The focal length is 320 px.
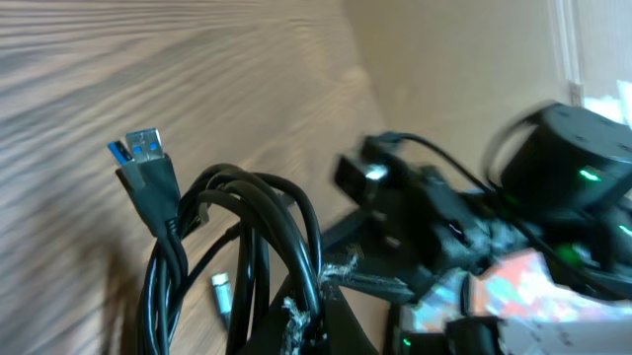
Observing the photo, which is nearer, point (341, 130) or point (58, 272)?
point (58, 272)

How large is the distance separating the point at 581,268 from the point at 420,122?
0.675m

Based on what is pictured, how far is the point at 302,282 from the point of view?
0.078 m

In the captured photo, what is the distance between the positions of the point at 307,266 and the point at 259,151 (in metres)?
0.255

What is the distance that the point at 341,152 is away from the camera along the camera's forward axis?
0.527m

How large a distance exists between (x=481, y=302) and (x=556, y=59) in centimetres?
79.6

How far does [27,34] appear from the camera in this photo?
6.46 inches

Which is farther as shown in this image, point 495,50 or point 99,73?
point 495,50

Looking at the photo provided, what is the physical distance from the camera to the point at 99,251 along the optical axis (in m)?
0.170

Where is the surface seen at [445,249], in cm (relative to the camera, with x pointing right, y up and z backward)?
(7.5, -4.2, -18.6)

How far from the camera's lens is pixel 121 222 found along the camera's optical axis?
18.4cm

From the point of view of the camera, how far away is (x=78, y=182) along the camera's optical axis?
6.63 inches

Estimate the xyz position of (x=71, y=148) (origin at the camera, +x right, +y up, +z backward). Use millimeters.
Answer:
(-131, 16, -170)

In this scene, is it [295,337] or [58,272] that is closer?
[295,337]

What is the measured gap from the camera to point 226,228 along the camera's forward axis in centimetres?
25.8

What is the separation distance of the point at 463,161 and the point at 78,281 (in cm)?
89.2

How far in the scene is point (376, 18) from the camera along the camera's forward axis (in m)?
0.789
